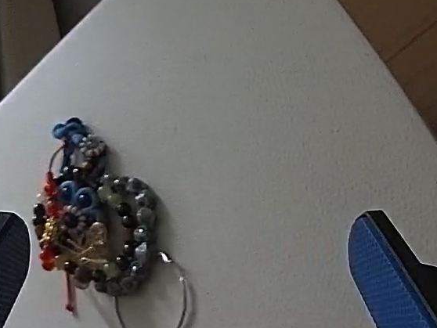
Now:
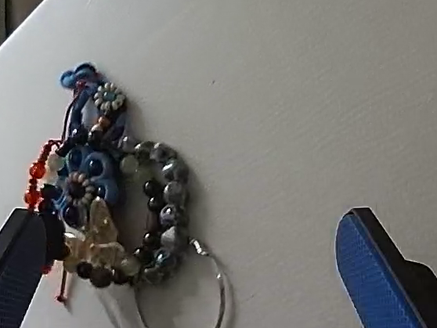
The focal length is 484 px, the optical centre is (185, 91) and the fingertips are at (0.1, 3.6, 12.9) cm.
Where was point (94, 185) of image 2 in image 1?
[85, 215]
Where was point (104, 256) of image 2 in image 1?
[91, 264]
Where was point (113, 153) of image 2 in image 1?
[96, 187]
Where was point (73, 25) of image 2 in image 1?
[60, 86]
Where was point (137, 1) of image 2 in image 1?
[114, 66]
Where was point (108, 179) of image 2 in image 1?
[96, 209]
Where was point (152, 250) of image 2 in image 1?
[128, 260]
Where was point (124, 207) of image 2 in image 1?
[107, 230]
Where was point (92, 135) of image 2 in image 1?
[77, 174]
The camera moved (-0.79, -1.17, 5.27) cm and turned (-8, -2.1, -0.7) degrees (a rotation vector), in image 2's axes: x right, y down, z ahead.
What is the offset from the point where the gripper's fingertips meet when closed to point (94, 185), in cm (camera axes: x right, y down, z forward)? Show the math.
In image 1: (85, 215)
Lens distortion: small
Corrected for the turn = (85, 215) rotated by (8, 2.1, 0.7) degrees = (105, 143)
Parallax in y = 143 - 185 = -42 px
Pixels from centre = 143 - 91 = 52 px
Depth = (focal length * move down - pixels from centre * move ahead) / parallax = (484 * (-1.17) - 52 * 5.27) / (-42) = (-566.28 - 274.04) / (-42) = -840.32 / (-42) = 20.0 cm
Right of the camera: about -3.9 cm
Down from the camera: about 4.0 cm
Offset = (right, down, depth) - fingertips = (-3.9, 4.0, 20.0) - (0.1, 3.6, 12.9) = (-4.0, 0.4, 7.1) cm
Is that point where the fingertips would close? no
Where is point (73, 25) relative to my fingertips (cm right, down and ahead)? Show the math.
In image 1: (60, 86)
Lens distortion: small
Corrected for the turn = (60, 86) rotated by (8, 2.1, 0.7) degrees = (78, 17)
Parallax in y = 17 - 25 = -8 px, too small to triangulate
Estimated depth: about 27.3 cm
Right of the camera: about -6.5 cm
Down from the camera: about -3.8 cm
Offset = (right, down, depth) - fingertips = (-6.5, -3.8, 27.3) - (0.1, 3.6, 12.9) = (-6.6, -7.4, 14.4) cm
Is that point where the fingertips would close? no
